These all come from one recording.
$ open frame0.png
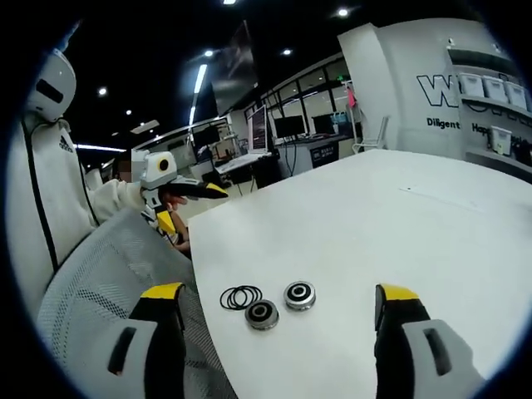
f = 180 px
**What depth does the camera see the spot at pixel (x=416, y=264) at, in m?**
0.19 metres

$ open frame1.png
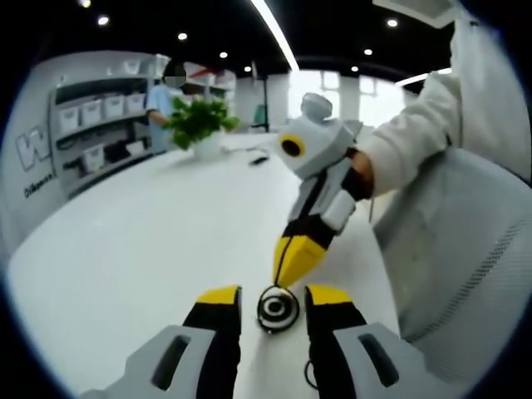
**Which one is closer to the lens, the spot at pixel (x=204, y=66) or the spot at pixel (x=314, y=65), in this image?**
The spot at pixel (x=204, y=66)

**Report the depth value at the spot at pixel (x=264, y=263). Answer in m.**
0.22 metres

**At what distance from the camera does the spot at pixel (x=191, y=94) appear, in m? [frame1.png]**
2.80 metres

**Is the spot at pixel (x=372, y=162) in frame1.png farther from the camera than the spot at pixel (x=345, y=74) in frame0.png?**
No

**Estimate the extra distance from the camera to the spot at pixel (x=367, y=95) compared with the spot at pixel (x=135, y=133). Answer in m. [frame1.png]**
1.67 metres

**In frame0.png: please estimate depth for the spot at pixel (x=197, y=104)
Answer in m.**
4.02 metres

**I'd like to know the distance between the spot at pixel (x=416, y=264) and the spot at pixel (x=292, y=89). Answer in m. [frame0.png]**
4.98 metres

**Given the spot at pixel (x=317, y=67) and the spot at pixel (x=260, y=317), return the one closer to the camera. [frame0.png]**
The spot at pixel (x=260, y=317)

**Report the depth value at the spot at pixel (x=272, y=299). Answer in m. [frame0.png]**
0.22 metres

